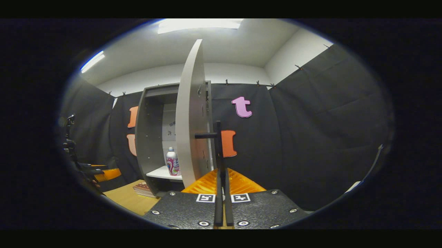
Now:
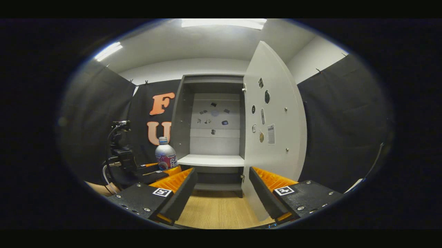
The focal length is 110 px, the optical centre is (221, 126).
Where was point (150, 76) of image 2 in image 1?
[127, 87]
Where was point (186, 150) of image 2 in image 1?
[159, 162]
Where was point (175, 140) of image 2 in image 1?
[142, 154]
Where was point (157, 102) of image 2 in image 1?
[133, 114]
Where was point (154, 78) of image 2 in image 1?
[131, 89]
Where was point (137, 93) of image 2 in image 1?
[116, 105]
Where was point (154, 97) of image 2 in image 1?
[130, 109]
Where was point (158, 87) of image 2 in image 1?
[134, 98]
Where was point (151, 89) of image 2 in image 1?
[128, 100]
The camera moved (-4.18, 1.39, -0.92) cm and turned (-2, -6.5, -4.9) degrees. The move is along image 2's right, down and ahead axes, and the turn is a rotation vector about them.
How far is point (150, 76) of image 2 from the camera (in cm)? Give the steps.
Same point in image 1: (127, 87)
Lens distortion: too large to triangulate
Estimated depth: about 56.1 cm
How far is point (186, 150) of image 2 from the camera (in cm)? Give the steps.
Same point in image 1: (159, 162)
Lens distortion: too large to triangulate
Estimated depth: about 23.0 cm
